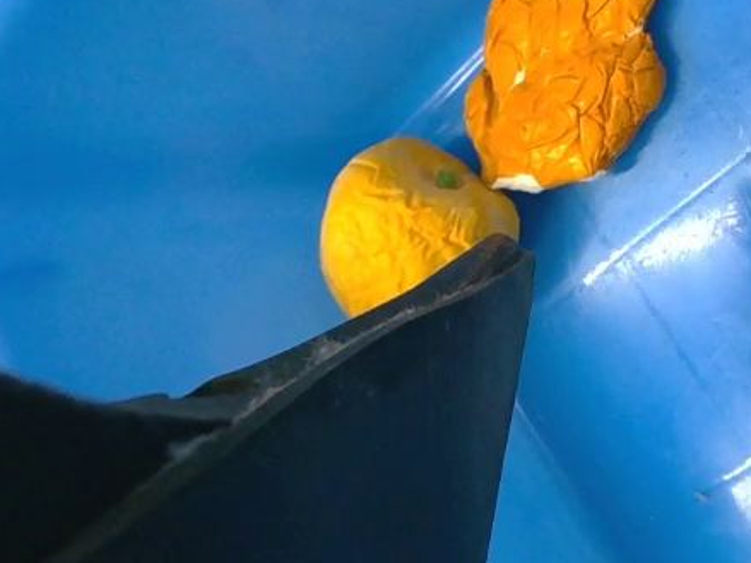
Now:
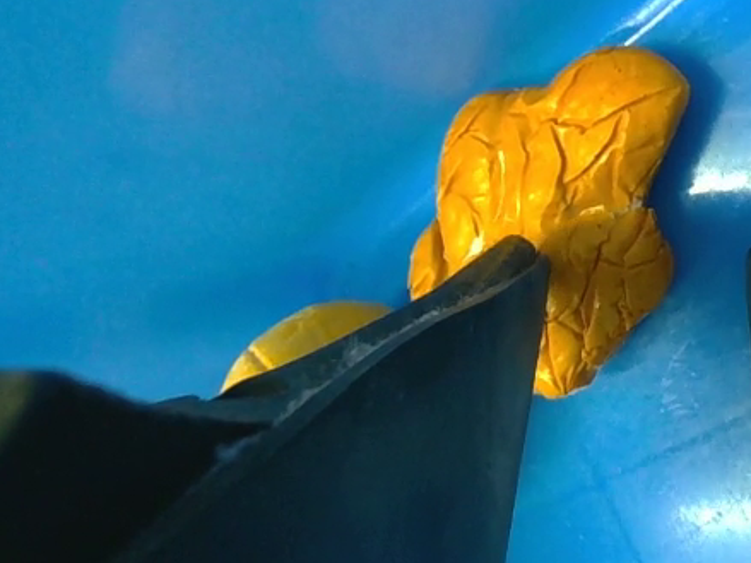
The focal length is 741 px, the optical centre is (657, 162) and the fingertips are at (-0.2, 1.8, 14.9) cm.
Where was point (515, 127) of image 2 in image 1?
out of view
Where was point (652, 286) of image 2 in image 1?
[653, 87]
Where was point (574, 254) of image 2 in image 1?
[596, 67]
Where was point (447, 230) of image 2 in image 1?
[494, 70]
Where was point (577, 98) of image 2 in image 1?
out of view
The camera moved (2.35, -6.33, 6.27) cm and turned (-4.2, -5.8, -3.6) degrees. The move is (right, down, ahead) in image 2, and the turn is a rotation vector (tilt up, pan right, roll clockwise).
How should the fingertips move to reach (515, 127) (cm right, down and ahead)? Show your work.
Match in image 1: out of view, so can't triangulate
Estimated depth ≈ 15.8 cm
Right of the camera = (x − centre x) × depth ÷ focal length = (515 − 657) × 15.8 ÷ 741 = -3.0 cm
Down from the camera = (y − centre y) × depth ÷ focal length = (127 − 162) × 15.8 ÷ 741 = -0.7 cm
From the fingertips = (right, down, depth) − fingertips = (-3.0, -0.7, 15.8) − (-0.2, 1.8, 14.9) = (-2.8, -2.5, 0.9) cm
Is that point where the fingertips would close? no
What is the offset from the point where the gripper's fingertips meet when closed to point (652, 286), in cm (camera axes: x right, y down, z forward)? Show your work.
Match in image 1: (653, 87)
Lens distortion: small
Without the rotation = (653, 87) rotated by (4.2, 5.8, 3.6) degrees = (735, 33)
Disparity in y = 33 − 286 = -253 px
Pixels from centre = 33 − 162 = -129 px
Depth = (focal length × move down − pixels from centre × move ahead) ÷ disparity = (741 × (-6.33) − (-129) × 6.27) ÷ (-253) = (-4690.53 − (-808.83)) ÷ (-253) = -3881.7 ÷ (-253) = 15.3 cm
Right of the camera = (x − centre x) × depth ÷ focal length = (652 − 657) × 15.3 ÷ 741 = -0.1 cm
Down from the camera = (y − centre y) × depth ÷ focal length = (286 − 162) × 15.3 ÷ 741 = 2.6 cm
From the fingertips = (right, down, depth) − fingertips = (-0.1, 2.6, 15.3) − (-0.2, 1.8, 14.9) = (0.1, 0.8, 0.4) cm
Is that point where the fingertips would close? yes
